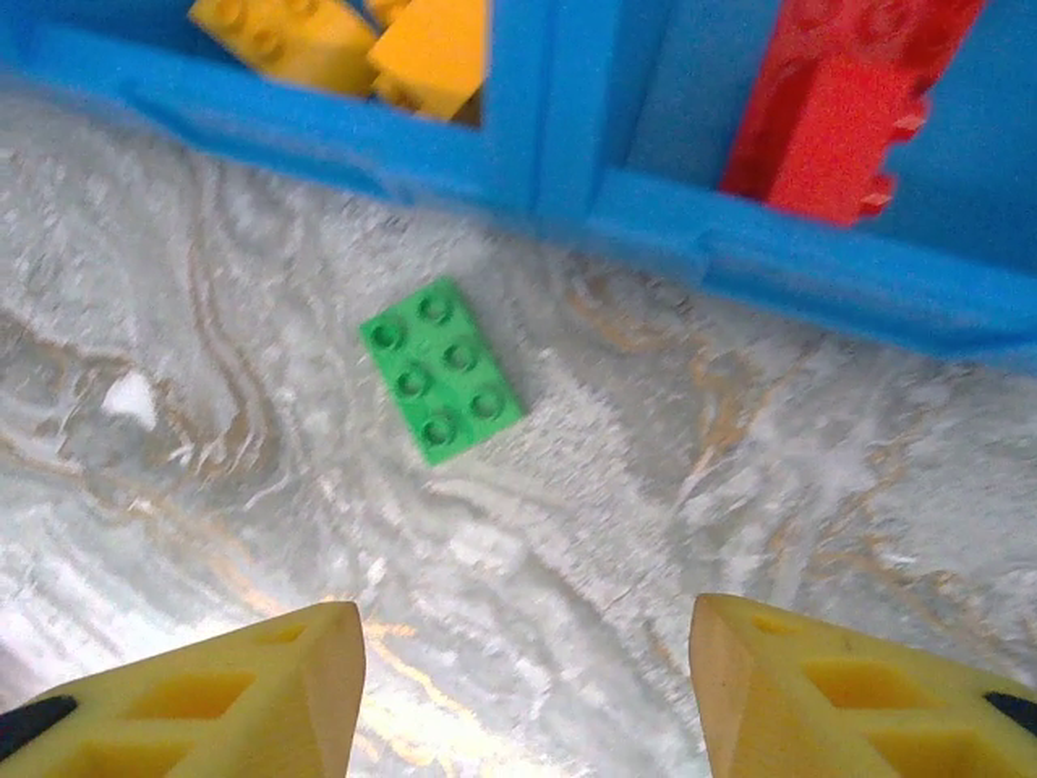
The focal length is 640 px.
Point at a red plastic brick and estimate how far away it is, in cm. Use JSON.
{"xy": [859, 104], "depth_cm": 12.8}
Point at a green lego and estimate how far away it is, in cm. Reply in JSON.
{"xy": [456, 397], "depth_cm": 18.5}
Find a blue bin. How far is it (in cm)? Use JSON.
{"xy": [127, 60], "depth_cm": 16.1}
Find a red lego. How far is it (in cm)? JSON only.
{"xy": [827, 28], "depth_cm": 15.4}
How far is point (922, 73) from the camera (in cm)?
16.9
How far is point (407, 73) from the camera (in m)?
0.17
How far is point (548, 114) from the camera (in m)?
0.13
